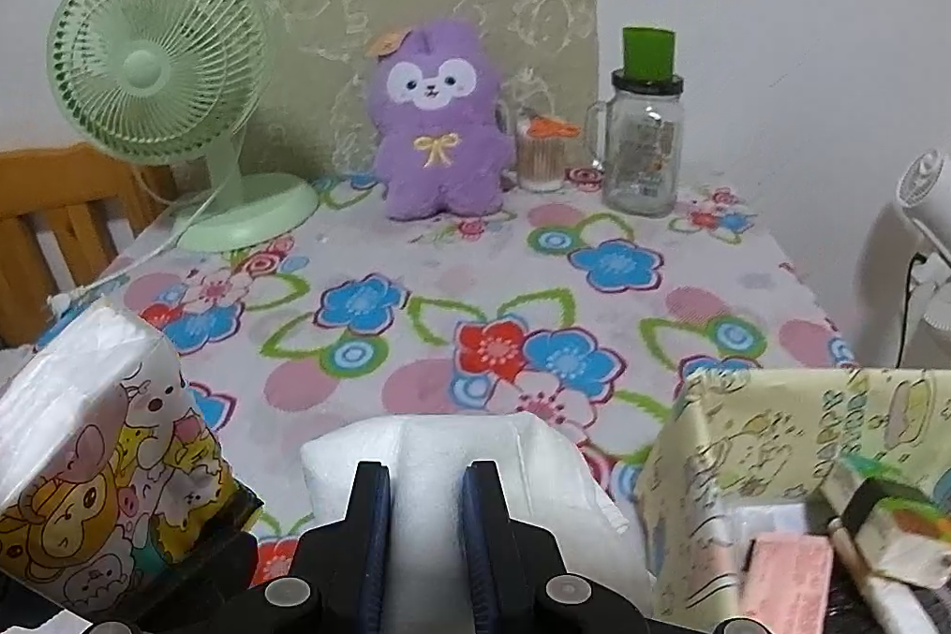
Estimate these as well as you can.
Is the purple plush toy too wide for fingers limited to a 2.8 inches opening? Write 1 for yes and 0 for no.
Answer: 1
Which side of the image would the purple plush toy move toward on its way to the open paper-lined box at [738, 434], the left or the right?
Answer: Right.
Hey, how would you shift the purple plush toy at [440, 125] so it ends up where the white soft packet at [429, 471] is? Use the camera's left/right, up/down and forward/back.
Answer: 0.6 inches to the left, 9.4 inches down and 16.1 inches back.
